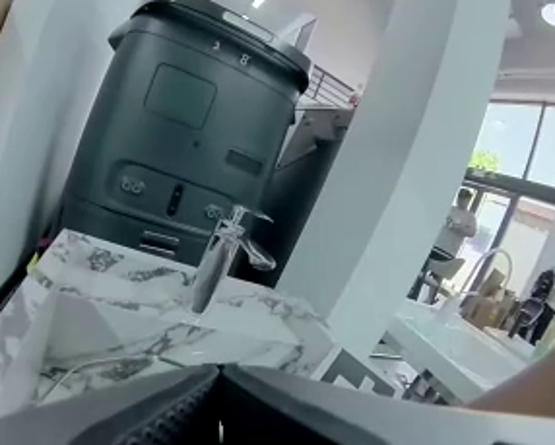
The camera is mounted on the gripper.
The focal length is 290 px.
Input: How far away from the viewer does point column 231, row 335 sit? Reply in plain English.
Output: Estimated at 16.3 in.
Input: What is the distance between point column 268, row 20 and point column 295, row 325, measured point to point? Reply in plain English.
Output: That's roughly 215.5 in.
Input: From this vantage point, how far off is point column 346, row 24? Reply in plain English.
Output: 187.1 in, roughly.
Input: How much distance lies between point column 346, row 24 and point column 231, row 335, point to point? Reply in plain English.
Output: approx 230.7 in
